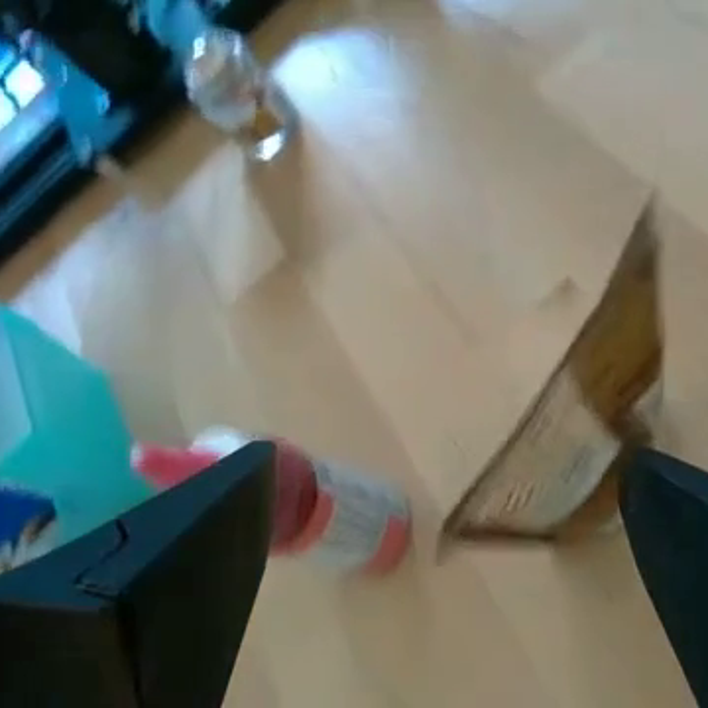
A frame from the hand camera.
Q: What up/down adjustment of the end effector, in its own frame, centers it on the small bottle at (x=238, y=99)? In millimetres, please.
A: 71 up
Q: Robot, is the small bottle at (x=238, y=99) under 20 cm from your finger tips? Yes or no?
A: No.
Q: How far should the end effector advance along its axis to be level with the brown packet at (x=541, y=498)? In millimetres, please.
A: 46
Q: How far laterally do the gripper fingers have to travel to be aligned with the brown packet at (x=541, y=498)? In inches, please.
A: 1.2 to the right
